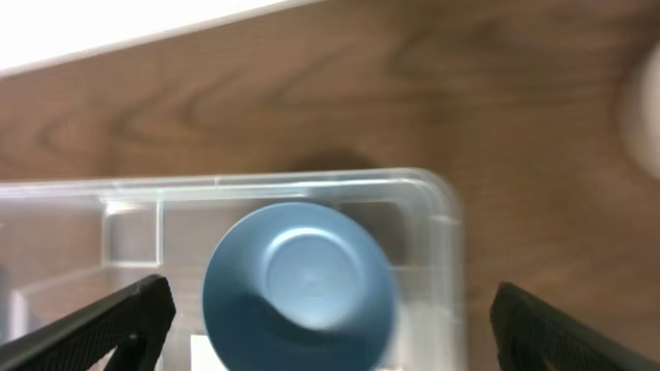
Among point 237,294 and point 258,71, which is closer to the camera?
point 237,294

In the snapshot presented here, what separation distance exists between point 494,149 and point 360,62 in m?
0.164

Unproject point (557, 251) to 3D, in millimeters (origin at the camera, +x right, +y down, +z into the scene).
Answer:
(216, 64, 310)

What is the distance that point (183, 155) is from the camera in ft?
1.275

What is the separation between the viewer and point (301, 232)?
32.9cm

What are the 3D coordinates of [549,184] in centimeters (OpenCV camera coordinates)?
(21.1, 0.1, 31.5)

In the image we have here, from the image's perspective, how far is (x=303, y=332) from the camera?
0.322 metres

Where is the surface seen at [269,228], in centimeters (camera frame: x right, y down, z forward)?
(-5.4, 4.2, 31.7)

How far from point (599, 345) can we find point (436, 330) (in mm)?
294

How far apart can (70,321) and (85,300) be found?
0.434m

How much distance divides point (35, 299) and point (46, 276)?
3.2cm

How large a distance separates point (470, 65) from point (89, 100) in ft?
1.484

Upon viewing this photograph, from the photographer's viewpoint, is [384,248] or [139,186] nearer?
[384,248]

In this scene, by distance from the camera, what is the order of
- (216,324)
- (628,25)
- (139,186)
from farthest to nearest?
(139,186) > (628,25) > (216,324)

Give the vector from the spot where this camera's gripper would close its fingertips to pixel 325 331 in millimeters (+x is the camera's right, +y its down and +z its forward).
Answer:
(-1, 106, 224)

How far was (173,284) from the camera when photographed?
1.242 feet

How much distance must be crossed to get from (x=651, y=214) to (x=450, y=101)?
20.5cm

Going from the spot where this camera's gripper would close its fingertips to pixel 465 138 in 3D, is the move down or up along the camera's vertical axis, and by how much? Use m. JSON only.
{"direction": "up", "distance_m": 0.080}

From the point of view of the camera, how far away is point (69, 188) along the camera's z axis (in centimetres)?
41.7

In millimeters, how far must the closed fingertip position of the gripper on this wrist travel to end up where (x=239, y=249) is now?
233

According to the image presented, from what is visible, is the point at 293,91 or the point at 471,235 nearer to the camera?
the point at 471,235

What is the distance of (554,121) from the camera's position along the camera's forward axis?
31.8 centimetres

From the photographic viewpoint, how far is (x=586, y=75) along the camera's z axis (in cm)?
31.6

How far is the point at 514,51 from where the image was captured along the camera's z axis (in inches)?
12.96

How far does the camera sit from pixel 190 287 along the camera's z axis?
37.4cm

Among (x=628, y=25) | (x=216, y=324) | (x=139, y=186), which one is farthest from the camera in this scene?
(x=139, y=186)

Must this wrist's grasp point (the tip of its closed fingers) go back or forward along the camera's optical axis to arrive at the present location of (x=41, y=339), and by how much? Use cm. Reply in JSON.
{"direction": "back", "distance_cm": 3.6}
